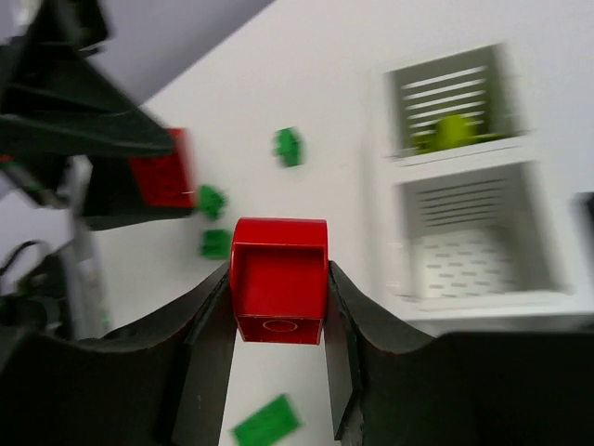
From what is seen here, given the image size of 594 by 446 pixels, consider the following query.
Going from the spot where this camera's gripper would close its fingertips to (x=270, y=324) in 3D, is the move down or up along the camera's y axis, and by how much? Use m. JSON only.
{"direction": "down", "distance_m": 0.018}

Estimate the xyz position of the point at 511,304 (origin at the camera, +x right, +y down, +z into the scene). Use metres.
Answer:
(0.109, 0.038, 0.183)

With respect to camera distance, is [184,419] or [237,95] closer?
[184,419]

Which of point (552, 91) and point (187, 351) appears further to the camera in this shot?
point (552, 91)

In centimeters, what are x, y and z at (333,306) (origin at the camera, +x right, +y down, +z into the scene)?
(1.0, 2.2, 10.1)

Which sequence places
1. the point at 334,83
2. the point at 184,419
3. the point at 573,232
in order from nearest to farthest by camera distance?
the point at 184,419, the point at 573,232, the point at 334,83

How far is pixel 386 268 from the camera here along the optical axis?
215 millimetres

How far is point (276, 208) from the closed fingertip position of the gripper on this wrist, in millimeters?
272

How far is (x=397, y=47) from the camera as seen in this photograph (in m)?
0.43

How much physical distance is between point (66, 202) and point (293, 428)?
0.26 metres

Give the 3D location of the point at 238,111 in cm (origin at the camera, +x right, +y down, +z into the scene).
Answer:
(-8.0, -15.9, 49.7)

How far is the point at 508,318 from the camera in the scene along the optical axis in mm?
185

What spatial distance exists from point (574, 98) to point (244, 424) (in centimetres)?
43.1

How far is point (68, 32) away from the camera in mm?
201

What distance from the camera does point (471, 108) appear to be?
29.5cm

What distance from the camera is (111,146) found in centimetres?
18.1

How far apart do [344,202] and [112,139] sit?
25.2cm

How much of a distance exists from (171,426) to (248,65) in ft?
1.75

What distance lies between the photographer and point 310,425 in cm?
32.3

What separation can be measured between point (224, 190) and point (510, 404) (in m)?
0.45

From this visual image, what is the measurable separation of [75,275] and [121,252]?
78 mm

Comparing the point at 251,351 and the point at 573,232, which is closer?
the point at 573,232

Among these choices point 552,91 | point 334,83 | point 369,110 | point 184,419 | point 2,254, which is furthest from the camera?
point 2,254

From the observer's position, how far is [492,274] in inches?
11.24

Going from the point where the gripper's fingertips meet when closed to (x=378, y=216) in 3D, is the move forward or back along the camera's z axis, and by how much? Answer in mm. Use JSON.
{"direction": "forward", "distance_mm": 79}

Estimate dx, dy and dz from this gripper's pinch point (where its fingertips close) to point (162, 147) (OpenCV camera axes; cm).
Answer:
(-6.3, -5.8, 3.8)

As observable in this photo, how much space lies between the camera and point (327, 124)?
0.43 m
